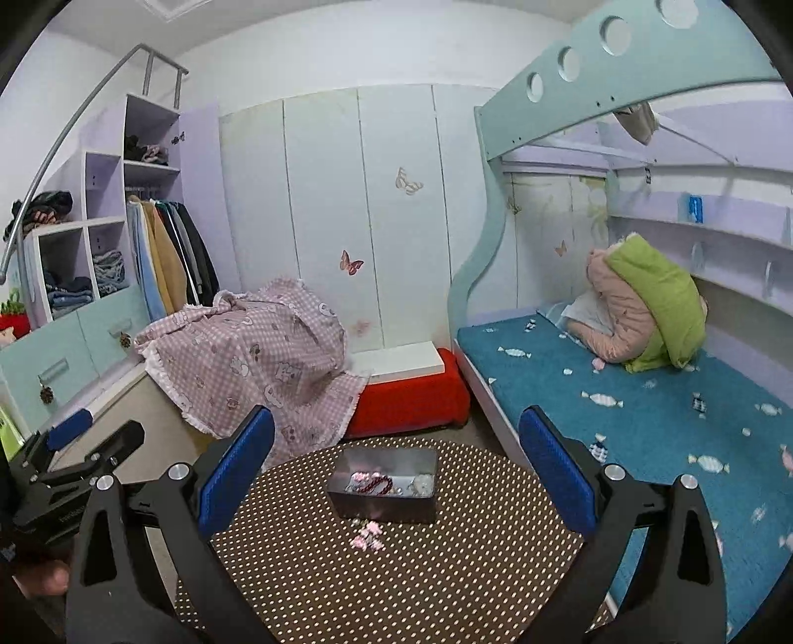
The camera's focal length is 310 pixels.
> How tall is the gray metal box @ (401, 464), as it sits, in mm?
58 millimetres
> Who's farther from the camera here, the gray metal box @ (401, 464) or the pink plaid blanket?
the pink plaid blanket
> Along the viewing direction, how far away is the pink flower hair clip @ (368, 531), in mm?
344 millimetres
